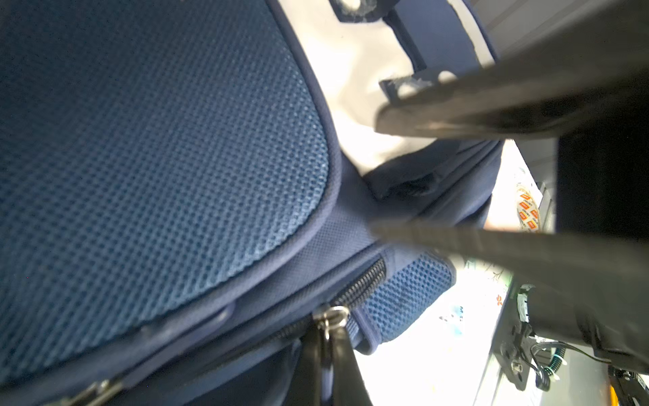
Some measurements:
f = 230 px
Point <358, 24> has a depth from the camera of 10.4 cm.
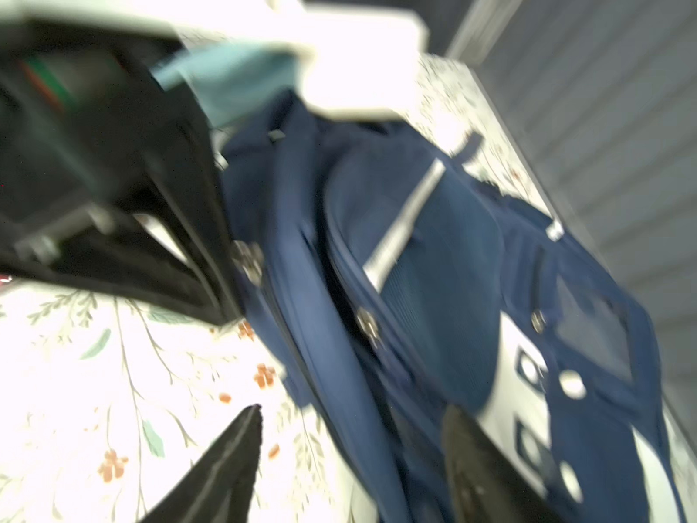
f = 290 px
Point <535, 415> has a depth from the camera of 22.2 cm.
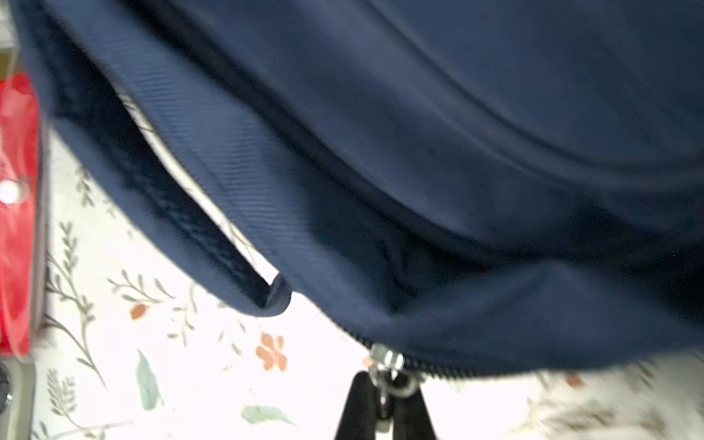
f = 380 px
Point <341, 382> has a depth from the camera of 18.4 cm.
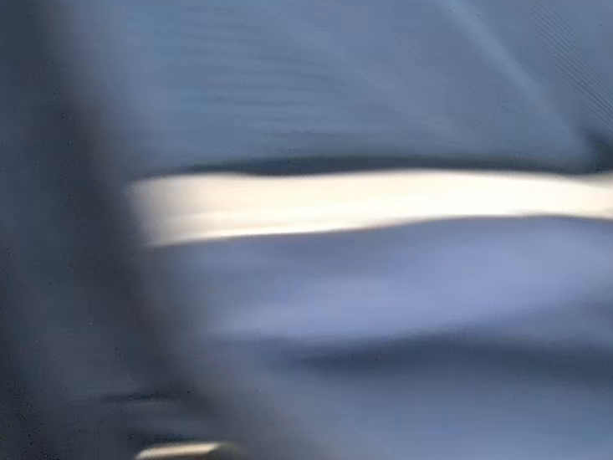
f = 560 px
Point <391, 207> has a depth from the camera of 8.7 cm.
